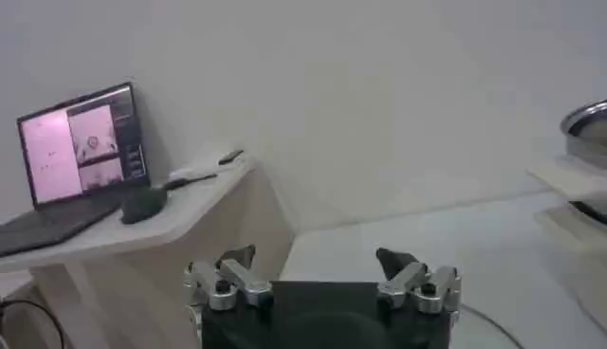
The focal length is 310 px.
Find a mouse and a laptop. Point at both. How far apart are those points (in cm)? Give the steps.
Mouse: at (144, 203), depth: about 51.3 cm
Laptop: at (81, 136), depth: about 78.9 cm
Offset in the image plane: about 33.5 cm
Depth offset = 78.9 - 51.3 = 27.6 cm
Total distance = sqrt(offset in the image plane^2 + depth offset^2) = sqrt(33.5^2 + 27.6^2) = 43.4 cm
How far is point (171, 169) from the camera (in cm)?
80.7
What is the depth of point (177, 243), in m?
0.877
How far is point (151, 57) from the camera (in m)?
0.736
